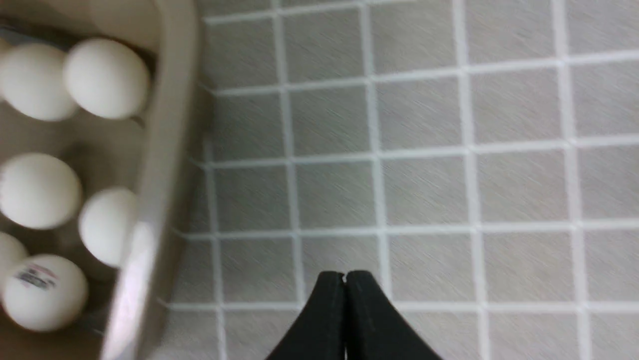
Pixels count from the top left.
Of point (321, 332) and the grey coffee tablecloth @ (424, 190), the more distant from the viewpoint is the grey coffee tablecloth @ (424, 190).
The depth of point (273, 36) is 25.5 cm.
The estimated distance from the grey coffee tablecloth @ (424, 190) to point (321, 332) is 17.1 cm.
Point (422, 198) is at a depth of 24.6 cm.
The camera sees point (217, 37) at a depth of 26.0 cm.
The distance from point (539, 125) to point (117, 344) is 21.9 cm.
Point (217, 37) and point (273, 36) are 3.3 cm apart.
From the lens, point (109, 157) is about 27.4 cm away.
